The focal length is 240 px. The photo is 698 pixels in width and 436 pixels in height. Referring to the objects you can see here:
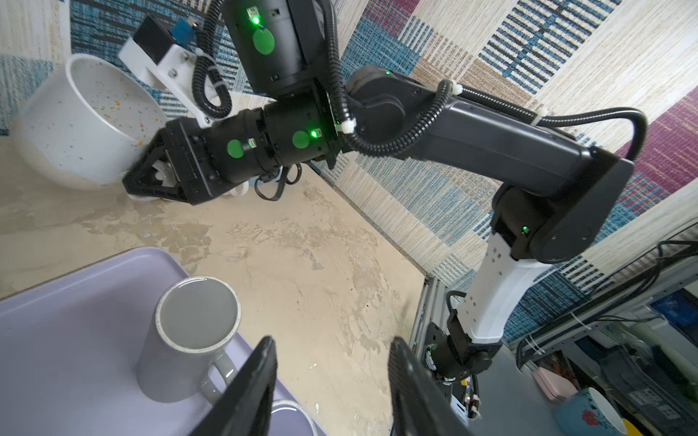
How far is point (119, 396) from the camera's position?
0.820ft

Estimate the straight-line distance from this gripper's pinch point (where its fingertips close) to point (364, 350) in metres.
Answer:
0.408

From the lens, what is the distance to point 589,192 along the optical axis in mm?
234

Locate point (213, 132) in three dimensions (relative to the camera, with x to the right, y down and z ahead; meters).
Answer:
(-0.108, -0.065, 0.216)

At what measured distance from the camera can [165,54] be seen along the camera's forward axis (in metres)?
0.203

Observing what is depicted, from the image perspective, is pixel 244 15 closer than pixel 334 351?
Yes

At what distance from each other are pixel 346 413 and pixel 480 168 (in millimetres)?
363

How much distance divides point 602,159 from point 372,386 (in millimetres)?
415

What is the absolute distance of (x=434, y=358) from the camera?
0.483 metres

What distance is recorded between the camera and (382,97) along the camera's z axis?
7.47 inches

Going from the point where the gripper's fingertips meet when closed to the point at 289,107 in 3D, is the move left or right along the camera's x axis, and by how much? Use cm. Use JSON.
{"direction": "left", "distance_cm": 3.8}

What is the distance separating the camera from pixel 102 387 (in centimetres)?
24.8

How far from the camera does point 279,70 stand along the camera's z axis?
0.185 metres

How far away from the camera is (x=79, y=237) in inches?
13.00

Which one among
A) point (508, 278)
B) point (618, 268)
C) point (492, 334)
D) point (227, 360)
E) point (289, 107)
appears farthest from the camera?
point (618, 268)

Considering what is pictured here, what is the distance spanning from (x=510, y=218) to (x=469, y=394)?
0.407 metres

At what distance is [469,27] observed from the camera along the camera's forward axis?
1.950ft

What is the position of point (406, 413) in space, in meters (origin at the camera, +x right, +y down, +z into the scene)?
(0.020, 0.053, 0.069)

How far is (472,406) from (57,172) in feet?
2.329

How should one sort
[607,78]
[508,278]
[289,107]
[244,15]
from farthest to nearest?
[607,78] > [508,278] > [289,107] > [244,15]

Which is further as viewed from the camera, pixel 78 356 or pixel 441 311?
pixel 441 311

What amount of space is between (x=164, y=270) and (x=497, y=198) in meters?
0.481

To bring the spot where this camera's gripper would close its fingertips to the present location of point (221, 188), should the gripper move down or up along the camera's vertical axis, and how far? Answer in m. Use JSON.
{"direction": "up", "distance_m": 0.070}

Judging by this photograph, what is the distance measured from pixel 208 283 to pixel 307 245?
308 mm

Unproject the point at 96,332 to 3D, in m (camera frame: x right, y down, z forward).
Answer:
(-0.267, 0.129, 0.273)

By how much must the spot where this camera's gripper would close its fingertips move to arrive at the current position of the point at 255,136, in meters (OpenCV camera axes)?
(-0.068, -0.110, 0.117)

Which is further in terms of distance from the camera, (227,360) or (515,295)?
(515,295)
